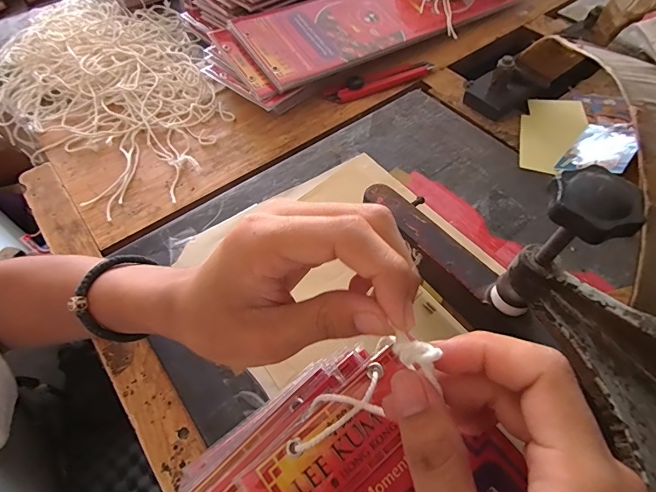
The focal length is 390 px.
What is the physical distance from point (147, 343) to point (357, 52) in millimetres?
383

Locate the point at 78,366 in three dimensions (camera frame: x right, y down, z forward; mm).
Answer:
(-670, 324, 1052)

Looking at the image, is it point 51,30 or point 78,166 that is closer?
point 78,166

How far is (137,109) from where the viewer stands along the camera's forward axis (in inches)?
17.64

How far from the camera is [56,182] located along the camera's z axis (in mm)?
407

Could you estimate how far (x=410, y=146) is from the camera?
42.4 cm

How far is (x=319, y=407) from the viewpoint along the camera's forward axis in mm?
191

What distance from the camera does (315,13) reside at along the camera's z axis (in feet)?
1.574

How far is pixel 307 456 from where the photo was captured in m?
0.182

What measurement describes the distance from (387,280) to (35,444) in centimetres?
120.5

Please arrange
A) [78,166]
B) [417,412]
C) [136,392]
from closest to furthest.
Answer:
[417,412], [136,392], [78,166]

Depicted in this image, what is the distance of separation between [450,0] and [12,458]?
122.9 centimetres

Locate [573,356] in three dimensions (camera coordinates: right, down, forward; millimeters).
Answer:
(119, 53, 190)

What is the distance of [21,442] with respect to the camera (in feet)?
2.973

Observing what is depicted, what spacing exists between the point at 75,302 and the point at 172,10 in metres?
0.567

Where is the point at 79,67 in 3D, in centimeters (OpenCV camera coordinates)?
(-30.3, -21.7, 47.6)

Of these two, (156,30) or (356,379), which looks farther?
(156,30)

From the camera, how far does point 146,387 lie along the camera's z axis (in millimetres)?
291

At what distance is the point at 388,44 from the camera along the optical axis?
476 mm

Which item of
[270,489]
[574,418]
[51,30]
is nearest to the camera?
[574,418]

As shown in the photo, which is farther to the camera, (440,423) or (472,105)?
(472,105)

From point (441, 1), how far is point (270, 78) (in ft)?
0.905

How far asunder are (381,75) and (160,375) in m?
0.404
